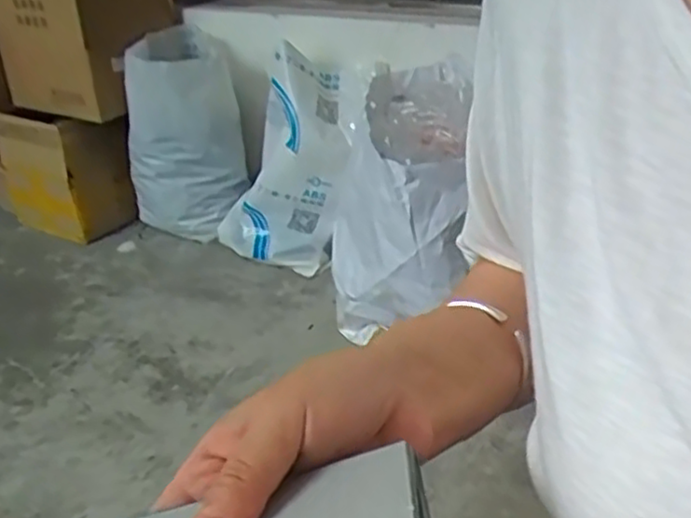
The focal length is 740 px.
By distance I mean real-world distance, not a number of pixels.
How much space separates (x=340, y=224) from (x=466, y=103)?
13.72 inches

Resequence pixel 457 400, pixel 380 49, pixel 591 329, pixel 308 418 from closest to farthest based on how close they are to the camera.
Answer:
pixel 591 329
pixel 308 418
pixel 457 400
pixel 380 49

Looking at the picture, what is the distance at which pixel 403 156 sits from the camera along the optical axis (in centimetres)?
130.6

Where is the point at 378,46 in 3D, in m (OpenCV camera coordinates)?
(0.074, -0.484, 1.681)

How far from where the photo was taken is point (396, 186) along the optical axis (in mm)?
1205

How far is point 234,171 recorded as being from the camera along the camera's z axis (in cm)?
183.9

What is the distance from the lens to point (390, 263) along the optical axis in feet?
4.364

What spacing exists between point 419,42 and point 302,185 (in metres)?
0.422

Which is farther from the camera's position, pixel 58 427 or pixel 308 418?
pixel 58 427

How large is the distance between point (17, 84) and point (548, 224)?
4.908 feet

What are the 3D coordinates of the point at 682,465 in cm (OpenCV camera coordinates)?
(9.4, 5.8, 20.7)

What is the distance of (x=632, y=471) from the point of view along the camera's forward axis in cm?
21.6

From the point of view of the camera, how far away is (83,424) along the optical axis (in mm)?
1404

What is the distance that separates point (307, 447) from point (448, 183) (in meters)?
0.995

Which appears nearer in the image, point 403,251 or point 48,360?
point 403,251

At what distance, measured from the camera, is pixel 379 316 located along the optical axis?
1558 millimetres

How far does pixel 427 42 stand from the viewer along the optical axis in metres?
1.670

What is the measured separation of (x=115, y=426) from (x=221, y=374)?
0.750 ft

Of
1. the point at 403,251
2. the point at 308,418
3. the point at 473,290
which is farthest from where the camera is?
the point at 403,251

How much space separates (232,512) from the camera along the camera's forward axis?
9.55 inches

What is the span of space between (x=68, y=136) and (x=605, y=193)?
159.9 cm

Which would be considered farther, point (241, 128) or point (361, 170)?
point (241, 128)

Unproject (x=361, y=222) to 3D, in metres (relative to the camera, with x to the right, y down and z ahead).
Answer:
(0.030, -0.070, 1.412)
